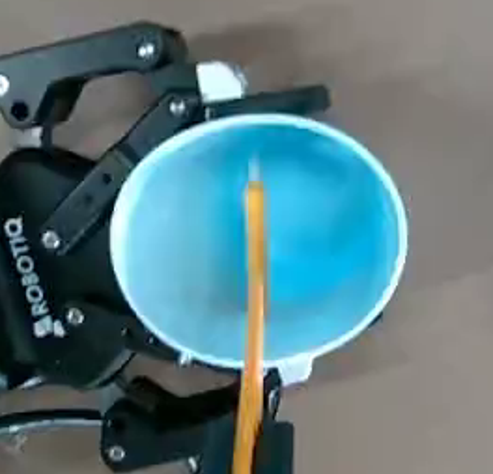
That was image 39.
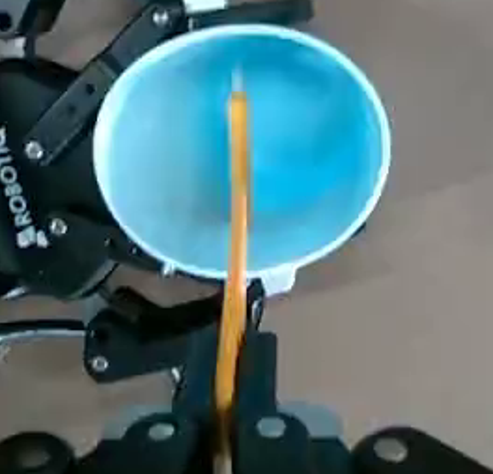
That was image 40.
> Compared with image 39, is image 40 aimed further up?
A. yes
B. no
B
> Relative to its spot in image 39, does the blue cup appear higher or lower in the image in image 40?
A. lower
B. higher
B
